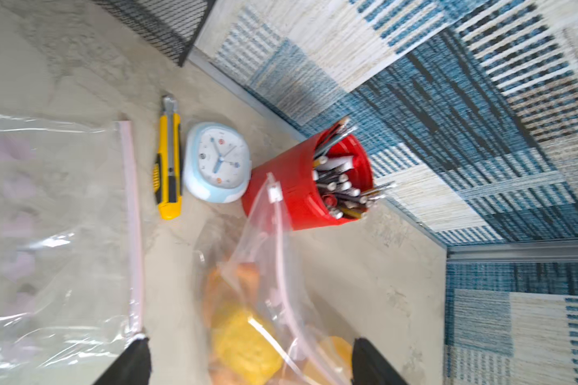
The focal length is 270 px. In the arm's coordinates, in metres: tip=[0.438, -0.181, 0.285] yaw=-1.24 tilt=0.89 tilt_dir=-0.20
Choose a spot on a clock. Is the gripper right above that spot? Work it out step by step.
Clock: pixel (216, 176)
Where the gripper would land: (129, 302)
Offset right in the picture ~ 0.089 m
Offset up in the picture ~ 0.150 m
Picture right, in the arm's axes = (cos(yaw), sin(yaw)) = (cos(-1.24), sin(-1.24)) = (0.325, -0.946)
Picture up, in the arm's axes = (-sin(yaw), cos(yaw)) = (0.946, 0.325)
Move = offset right * picture right + offset up * picture up = 0.089 * (0.325, -0.946) + 0.150 * (0.946, 0.325) = (0.171, -0.035) m
New position = tip + move = (0.438, -0.181) + (0.171, -0.035) = (0.609, -0.216) m
Length of the move = sqrt(0.171**2 + (-0.035)**2) = 0.175 m
Lined up (within 0.02 m)? 0.175 >= 0.02, so no
